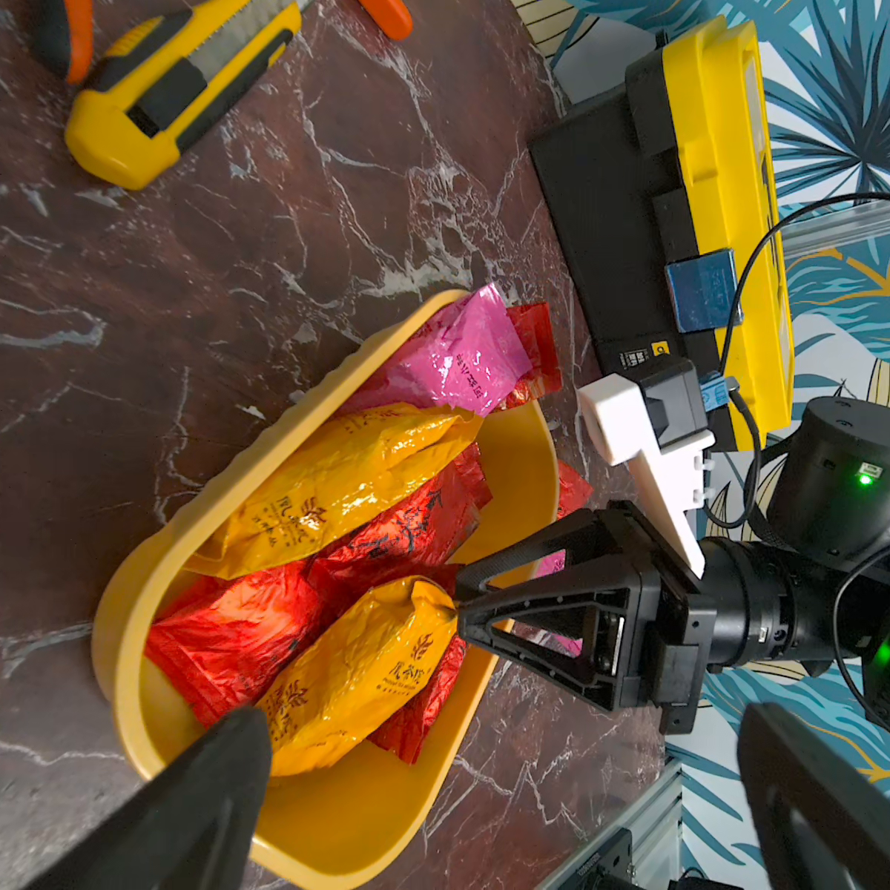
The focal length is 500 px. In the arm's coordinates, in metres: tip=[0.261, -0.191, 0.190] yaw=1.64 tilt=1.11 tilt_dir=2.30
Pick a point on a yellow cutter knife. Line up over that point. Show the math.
Yellow cutter knife: pixel (180, 69)
Going straight down, the gripper lands at: (114, 617)
Error right in the image ~ 0.001 m
Error up in the image ~ 0.202 m
Image right, in the arm's axes = (cos(yaw), sin(yaw)) = (cos(1.64), sin(1.64)) = (-0.069, 0.998)
Image up, in the arm's axes = (-sin(yaw), cos(yaw)) = (-0.998, -0.069)
Move = error right * image right + error up * image up = 0.001 * (-0.069, 0.998) + 0.202 * (-0.998, -0.069) = (-0.202, -0.013) m
Target = tip + move = (0.261, -0.191) + (-0.202, -0.013) = (0.059, -0.204) m
Distance to move = sqrt((-0.202)**2 + (-0.013)**2) = 0.202 m
Lined up to begin with (within 0.02 m)? 0.202 >= 0.02, so no
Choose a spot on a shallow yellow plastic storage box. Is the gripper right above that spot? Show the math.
Shallow yellow plastic storage box: pixel (338, 823)
Going straight down, the gripper lands at: (114, 617)
Error right in the image ~ 0.067 m
Error up in the image ~ -0.085 m
Image right, in the arm's axes = (cos(yaw), sin(yaw)) = (cos(1.64), sin(1.64)) = (-0.069, 0.998)
Image up, in the arm's axes = (-sin(yaw), cos(yaw)) = (-0.998, -0.069)
Move = error right * image right + error up * image up = 0.067 * (-0.069, 0.998) + (-0.085) * (-0.998, -0.069) = (0.080, 0.073) m
Target = tip + move = (0.261, -0.191) + (0.080, 0.073) = (0.341, -0.118) m
Distance to move = sqrt(0.080**2 + 0.073**2) = 0.108 m
Lined up (within 0.02 m)? 0.108 >= 0.02, so no
